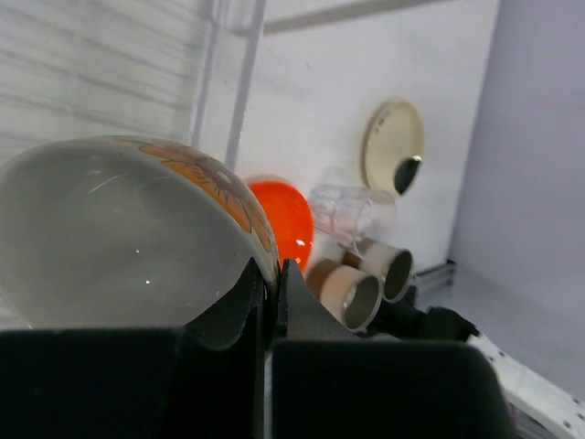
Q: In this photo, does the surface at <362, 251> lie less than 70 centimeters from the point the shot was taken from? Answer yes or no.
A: Yes.
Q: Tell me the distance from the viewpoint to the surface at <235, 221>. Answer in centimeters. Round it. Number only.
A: 11
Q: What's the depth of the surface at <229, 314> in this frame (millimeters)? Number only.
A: 88
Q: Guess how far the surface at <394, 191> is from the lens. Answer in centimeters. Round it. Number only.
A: 58
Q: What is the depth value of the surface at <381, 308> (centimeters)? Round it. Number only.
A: 63
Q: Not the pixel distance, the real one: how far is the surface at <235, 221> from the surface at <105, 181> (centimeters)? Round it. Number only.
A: 8
